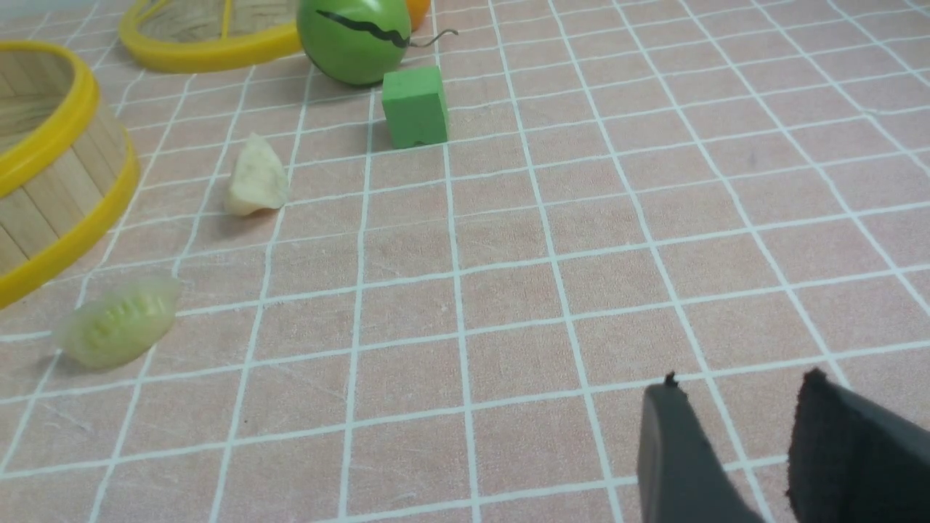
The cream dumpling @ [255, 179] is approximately 32 millimeters in width.
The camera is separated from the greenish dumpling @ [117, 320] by 303 millimeters.
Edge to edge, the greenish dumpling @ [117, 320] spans 33 millimeters.
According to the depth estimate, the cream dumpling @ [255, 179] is 379 millimeters from the camera.
